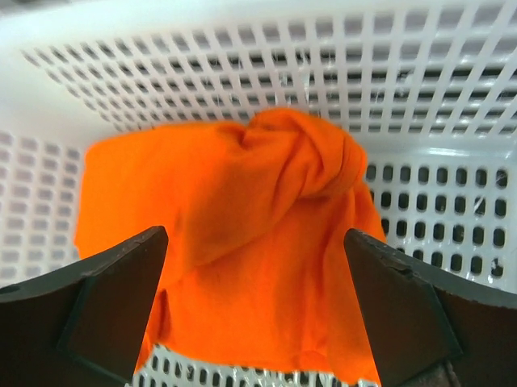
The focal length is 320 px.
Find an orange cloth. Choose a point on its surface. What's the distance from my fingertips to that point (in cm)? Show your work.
Where the fingertips would meet: at (255, 237), depth ≈ 14.9 cm
Orange cloth: at (257, 201), depth ≈ 14.8 cm
Forward = object depth - fingertip depth = 14.8 - 14.9 = -0.1 cm
Right of the fingertips ≈ 0.1 cm
Down from the fingertips ≈ -1.7 cm
Total distance = sqrt(forward^2 + right^2 + down^2) = sqrt((-0.1)^2 + 0.1^2 + (-1.7)^2) = 1.7 cm
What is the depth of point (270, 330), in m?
0.173
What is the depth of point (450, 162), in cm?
17.4
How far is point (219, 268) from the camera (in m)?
0.172
